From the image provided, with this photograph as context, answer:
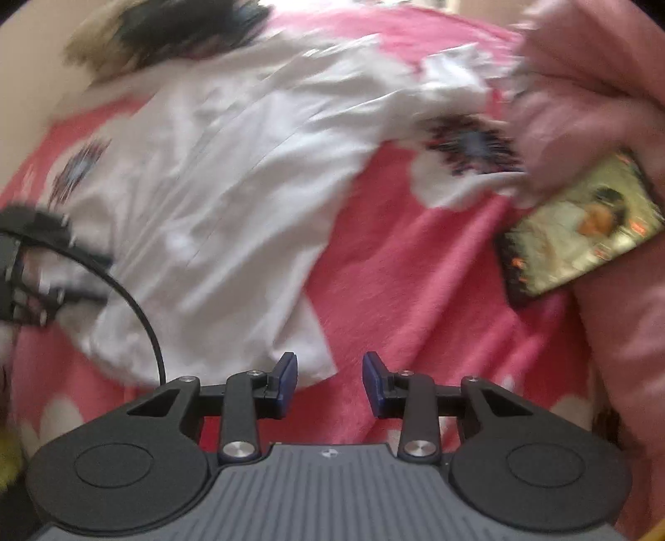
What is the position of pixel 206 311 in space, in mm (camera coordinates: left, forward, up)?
(92, 210, -17)

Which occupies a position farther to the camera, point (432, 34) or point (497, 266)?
point (432, 34)

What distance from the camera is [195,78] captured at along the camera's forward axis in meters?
0.377

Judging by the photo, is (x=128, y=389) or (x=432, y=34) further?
(x=432, y=34)

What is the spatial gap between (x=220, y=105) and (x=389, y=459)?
1.391 feet

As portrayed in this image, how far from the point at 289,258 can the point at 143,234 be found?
0.157 m

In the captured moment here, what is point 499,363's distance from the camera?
0.633 ft

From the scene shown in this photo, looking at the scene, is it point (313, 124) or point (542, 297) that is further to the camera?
point (313, 124)

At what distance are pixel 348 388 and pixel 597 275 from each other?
0.192 metres

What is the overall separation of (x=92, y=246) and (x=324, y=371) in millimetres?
270

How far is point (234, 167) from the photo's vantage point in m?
0.263

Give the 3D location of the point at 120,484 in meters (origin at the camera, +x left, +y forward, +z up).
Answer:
(0.041, 0.039, -0.038)

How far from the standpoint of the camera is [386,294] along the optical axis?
22.1 centimetres

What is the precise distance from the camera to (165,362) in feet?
0.638

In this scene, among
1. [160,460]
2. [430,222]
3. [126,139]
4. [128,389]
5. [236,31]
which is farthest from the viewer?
[236,31]

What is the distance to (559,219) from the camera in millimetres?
186

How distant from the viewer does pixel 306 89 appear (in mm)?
331

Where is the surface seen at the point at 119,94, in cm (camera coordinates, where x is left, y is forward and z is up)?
(42.3, 40.5, 37.8)

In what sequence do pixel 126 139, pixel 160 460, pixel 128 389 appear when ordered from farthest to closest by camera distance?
pixel 126 139, pixel 128 389, pixel 160 460

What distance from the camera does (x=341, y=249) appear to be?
241 mm

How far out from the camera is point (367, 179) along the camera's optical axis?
27.2 centimetres

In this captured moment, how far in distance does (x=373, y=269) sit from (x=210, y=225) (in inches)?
5.38

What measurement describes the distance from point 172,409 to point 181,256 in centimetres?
18.6
